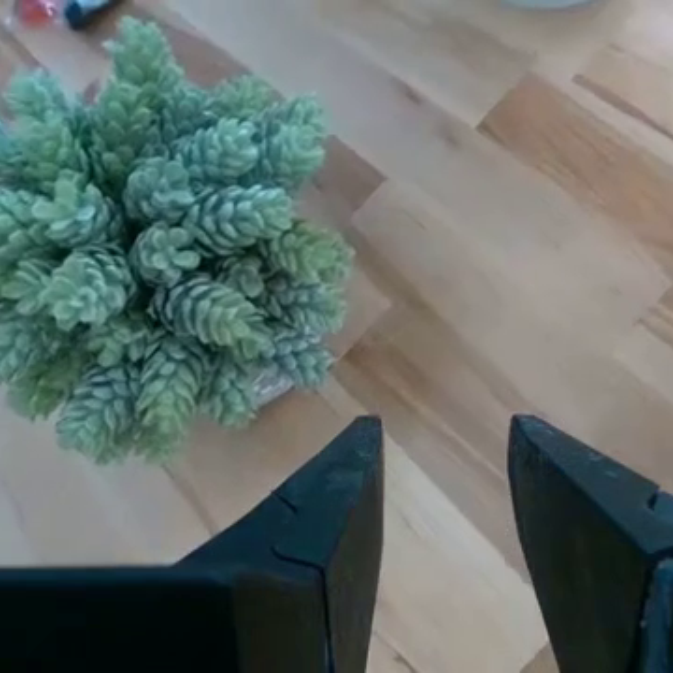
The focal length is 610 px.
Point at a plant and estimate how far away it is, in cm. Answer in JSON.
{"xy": [143, 260], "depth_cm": 17.8}
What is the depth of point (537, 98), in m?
0.285
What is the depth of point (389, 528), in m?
0.256
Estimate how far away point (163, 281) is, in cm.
18.6
